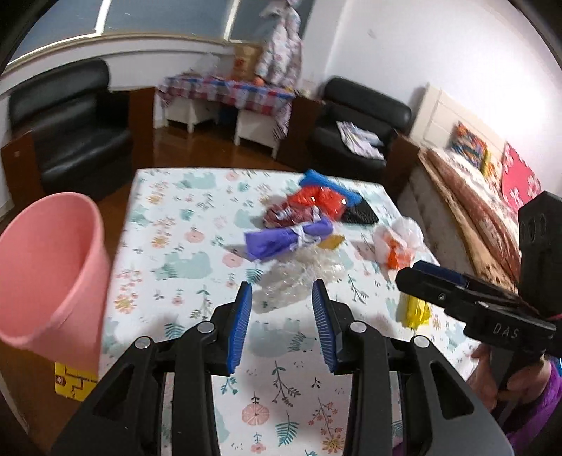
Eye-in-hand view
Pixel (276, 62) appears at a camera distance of 1344 millimetres.
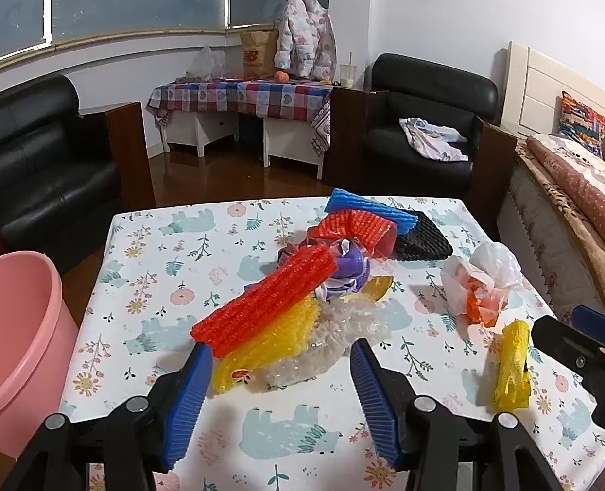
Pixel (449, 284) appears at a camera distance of 259 millimetres.
